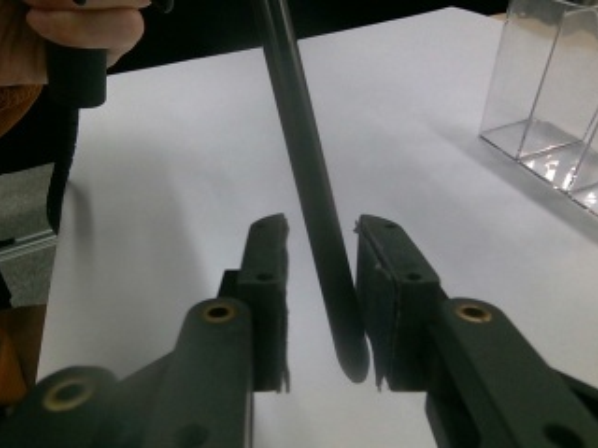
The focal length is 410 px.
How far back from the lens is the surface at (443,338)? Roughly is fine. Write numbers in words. seven centimetres
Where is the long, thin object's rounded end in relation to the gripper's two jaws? Between them
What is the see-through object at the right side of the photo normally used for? Holding and organizing small items
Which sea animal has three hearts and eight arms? The octopus has three hearts and eight arms.
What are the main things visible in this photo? A dark rod, black gripper jaws, a clear plastic container, part of a hand and a white tabletop are visible.
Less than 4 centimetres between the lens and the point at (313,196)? no
